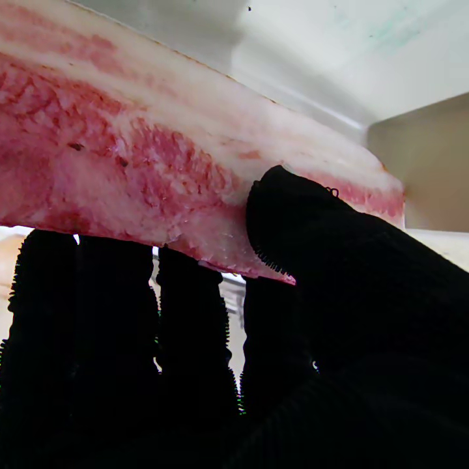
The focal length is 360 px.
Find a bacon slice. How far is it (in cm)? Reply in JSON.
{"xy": [71, 132], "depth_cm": 8.3}
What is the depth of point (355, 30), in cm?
9.8
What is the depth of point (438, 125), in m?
0.12
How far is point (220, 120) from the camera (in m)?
0.10
